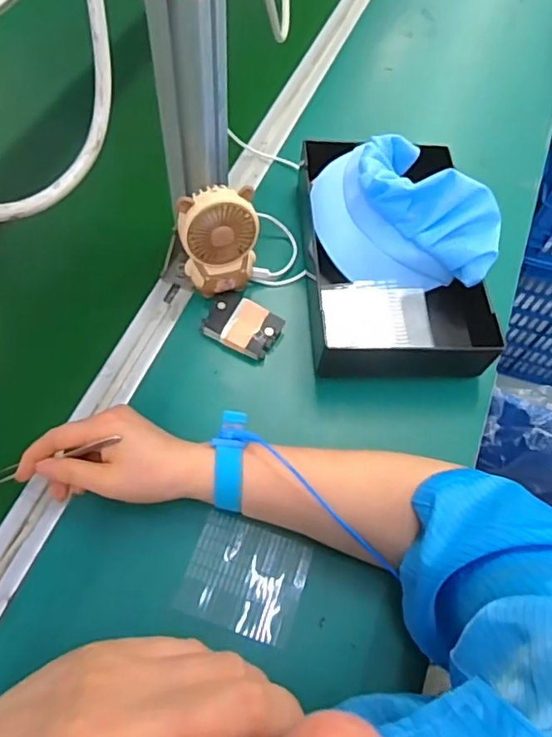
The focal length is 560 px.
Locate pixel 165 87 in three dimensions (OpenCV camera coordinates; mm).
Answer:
(-86, -218, 433)

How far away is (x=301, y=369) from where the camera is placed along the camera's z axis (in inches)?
21.26

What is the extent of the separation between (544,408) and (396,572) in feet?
1.34

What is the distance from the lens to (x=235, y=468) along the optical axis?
425 mm

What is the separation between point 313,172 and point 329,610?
0.43 metres

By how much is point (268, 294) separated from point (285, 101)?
321 millimetres

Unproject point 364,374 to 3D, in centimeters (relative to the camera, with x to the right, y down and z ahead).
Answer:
(8.6, 0.6, 54.2)

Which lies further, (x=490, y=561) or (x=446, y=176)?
(x=446, y=176)

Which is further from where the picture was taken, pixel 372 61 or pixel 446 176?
pixel 372 61

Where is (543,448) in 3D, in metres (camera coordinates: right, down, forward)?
(0.337, 0.101, 0.702)

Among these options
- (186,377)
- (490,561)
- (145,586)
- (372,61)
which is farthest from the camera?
(372,61)

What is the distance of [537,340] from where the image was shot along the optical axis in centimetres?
138.0

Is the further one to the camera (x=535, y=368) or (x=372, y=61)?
(x=535, y=368)

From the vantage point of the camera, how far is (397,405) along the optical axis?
1.773 ft

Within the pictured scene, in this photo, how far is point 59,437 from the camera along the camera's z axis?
42.2 cm

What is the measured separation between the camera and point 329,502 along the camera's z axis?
425mm

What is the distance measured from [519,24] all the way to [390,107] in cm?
30.5

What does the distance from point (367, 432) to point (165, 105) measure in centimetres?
33.1

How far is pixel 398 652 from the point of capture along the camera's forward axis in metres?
0.42

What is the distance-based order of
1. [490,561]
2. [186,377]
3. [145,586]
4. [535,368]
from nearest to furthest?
1. [490,561]
2. [145,586]
3. [186,377]
4. [535,368]

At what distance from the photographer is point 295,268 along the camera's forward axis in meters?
0.59

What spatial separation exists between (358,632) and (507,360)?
1.19 m

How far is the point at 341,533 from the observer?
0.42 meters
